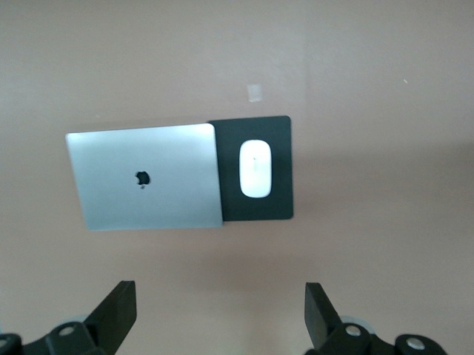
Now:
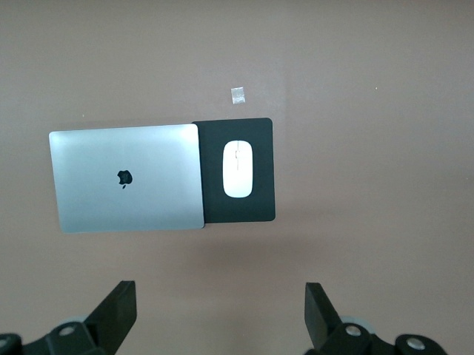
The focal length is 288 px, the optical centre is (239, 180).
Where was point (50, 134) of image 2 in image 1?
[67, 136]
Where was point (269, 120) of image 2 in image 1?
[288, 117]
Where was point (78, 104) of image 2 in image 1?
[92, 105]
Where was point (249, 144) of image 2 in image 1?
[266, 143]
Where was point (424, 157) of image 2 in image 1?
[453, 155]
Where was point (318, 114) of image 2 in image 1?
[340, 111]
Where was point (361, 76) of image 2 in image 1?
[389, 69]
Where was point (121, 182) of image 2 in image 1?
[140, 182]
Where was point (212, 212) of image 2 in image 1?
[230, 211]
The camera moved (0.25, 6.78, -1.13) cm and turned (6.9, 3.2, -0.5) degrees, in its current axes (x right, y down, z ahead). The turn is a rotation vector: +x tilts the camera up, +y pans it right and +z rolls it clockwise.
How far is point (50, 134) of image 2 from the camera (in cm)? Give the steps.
In image 1: (67, 136)
Lens distortion: small
Without the rotation = (67, 136) rotated by (-6.9, -3.2, 0.5) degrees = (47, 168)
Parallax in y = 168 − 134 = 34 px
Pixels from centre = 168 − 180 = -12 px
Depth = (focal length × move down − pixels from centre × move ahead) / parallax = (288 × 6.78 − (-12) × (-1.13)) / 34 = (1952.64 − 13.56) / 34 = 1939.08 / 34 = 57.0 cm
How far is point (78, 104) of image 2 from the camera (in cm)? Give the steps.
In image 1: (92, 105)
Lens distortion: small
Without the rotation = (92, 105) rotated by (-6.9, -3.2, 0.5) degrees = (76, 138)
Parallax in y = 138 − 104 = 34 px
Pixels from centre = 138 − 180 = -42 px
Depth = (focal length × move down − pixels from centre × move ahead) / parallax = (288 × 6.78 − (-42) × (-1.13)) / 34 = (1952.64 − 47.46) / 34 = 1905.18 / 34 = 56.0 cm
